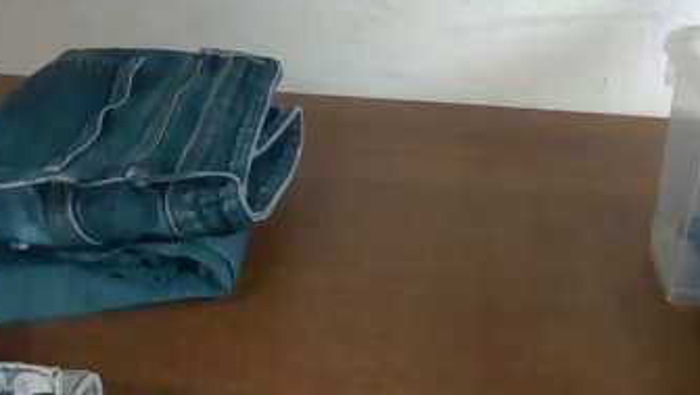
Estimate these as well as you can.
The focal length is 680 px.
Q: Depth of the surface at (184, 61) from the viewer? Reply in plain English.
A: The image puts the surface at (184, 61) at a depth of 51.0 cm.
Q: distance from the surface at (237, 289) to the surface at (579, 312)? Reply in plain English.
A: The 3D distance between the surface at (237, 289) and the surface at (579, 312) comes to 19.4 cm.
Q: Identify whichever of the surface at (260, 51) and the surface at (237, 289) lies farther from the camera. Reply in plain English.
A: Of the surface at (260, 51) and the surface at (237, 289), the one farther from the camera is the surface at (260, 51).
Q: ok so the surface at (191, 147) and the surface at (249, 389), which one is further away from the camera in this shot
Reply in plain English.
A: Of the surface at (191, 147) and the surface at (249, 389), the more remote from the camera is the surface at (191, 147).
